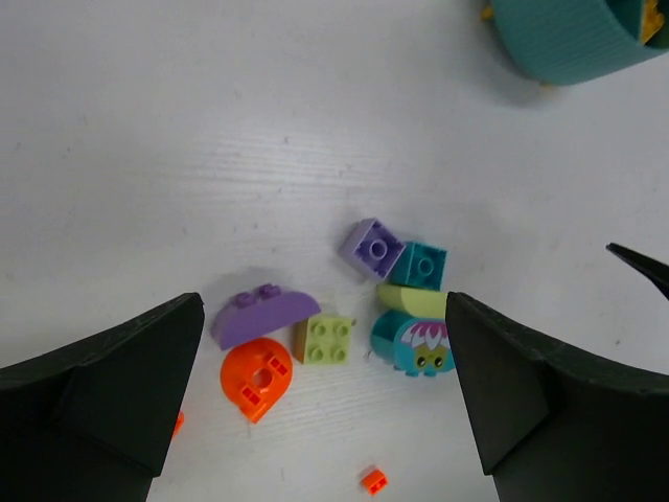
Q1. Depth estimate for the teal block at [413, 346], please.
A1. About 11.2 inches

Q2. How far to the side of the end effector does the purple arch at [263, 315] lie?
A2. Left by 1.5 inches

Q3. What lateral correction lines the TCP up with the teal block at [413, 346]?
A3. Right by 2.3 inches

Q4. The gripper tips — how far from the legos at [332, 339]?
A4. About 5.0 inches

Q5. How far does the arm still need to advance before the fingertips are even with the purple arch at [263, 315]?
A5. About 1.7 inches

